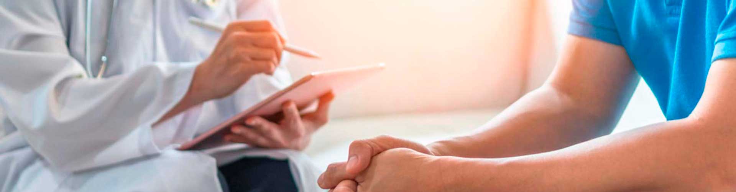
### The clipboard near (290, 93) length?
Around 8.9 inches long.

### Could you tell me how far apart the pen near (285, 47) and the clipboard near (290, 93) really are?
Somewhere around 3.3 inches.

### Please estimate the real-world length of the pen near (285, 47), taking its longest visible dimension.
Best guess, 5.6 inches.

